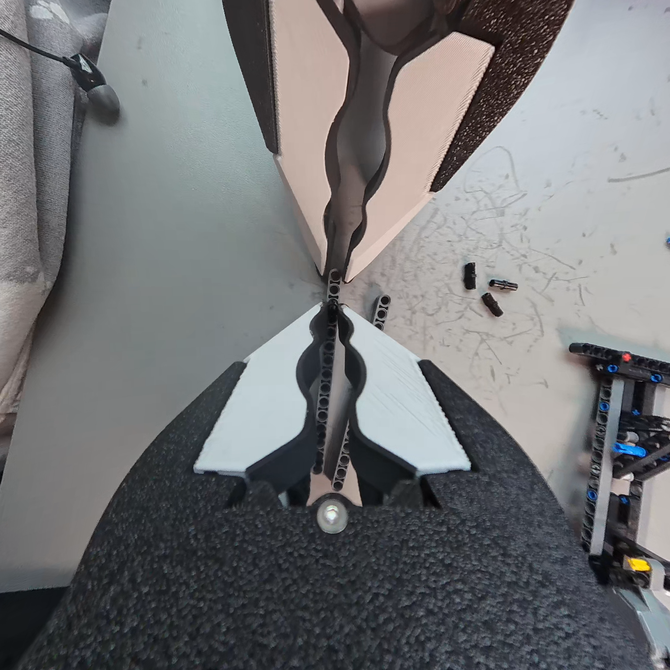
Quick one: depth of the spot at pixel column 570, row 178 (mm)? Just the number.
174
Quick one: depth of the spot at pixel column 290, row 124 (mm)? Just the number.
99
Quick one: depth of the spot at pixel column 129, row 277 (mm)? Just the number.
152
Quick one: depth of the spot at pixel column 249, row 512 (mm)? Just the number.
52
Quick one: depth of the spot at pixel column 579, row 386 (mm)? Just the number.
187
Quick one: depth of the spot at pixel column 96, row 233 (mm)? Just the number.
148
